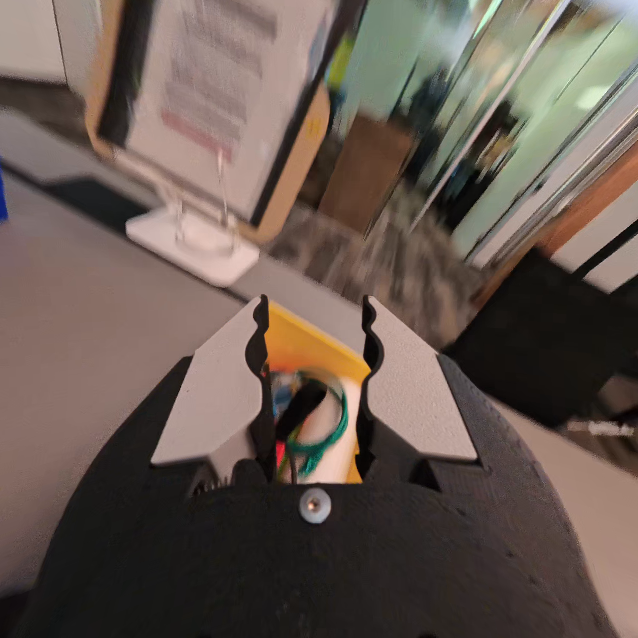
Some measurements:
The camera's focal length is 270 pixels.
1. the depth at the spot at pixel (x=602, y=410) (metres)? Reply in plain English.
The depth of the spot at pixel (x=602, y=410) is 2.401 m.
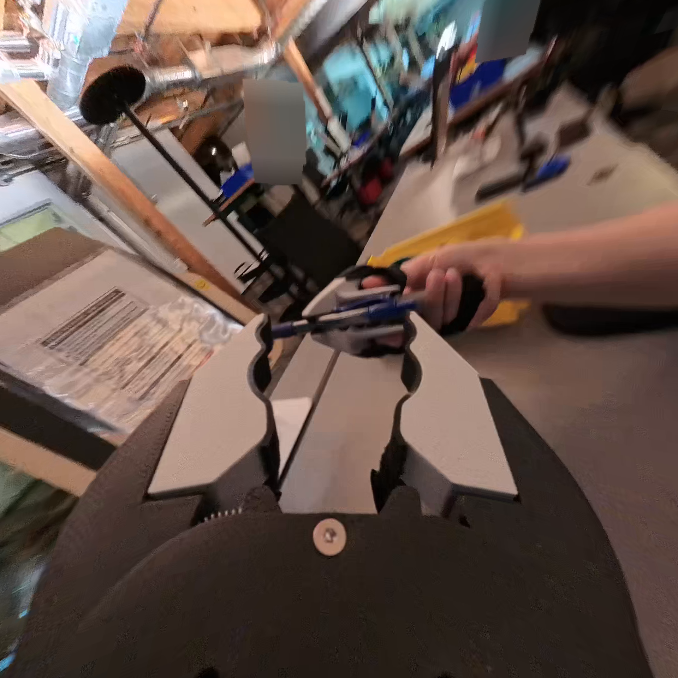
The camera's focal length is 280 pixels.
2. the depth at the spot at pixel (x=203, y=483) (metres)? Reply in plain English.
The depth of the spot at pixel (x=203, y=483) is 0.062 m.
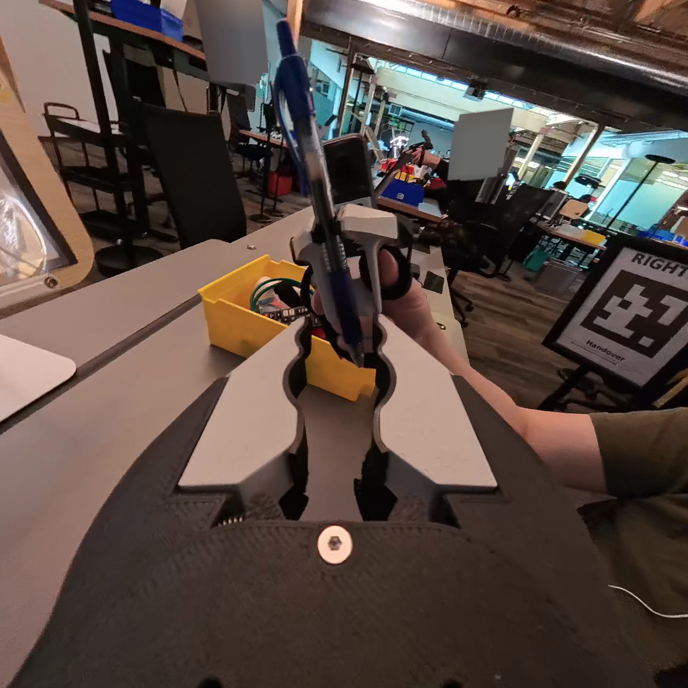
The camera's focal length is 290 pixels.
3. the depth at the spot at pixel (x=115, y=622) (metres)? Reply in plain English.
The depth of the spot at pixel (x=115, y=622) is 0.042 m.
